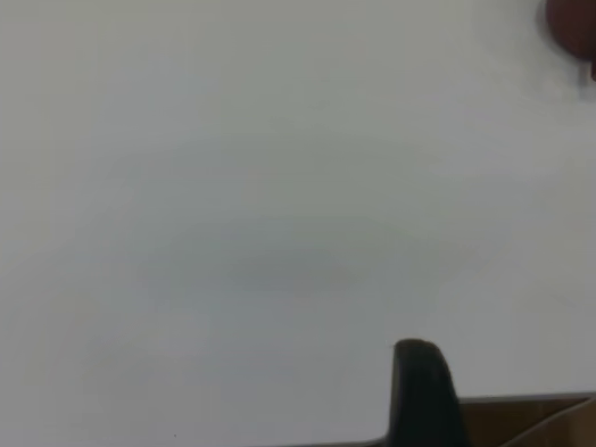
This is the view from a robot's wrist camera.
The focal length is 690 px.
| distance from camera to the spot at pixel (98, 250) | 50.9 cm |
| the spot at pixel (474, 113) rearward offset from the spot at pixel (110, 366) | 8.7 cm |
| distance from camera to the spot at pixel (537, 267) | 50.1 cm |
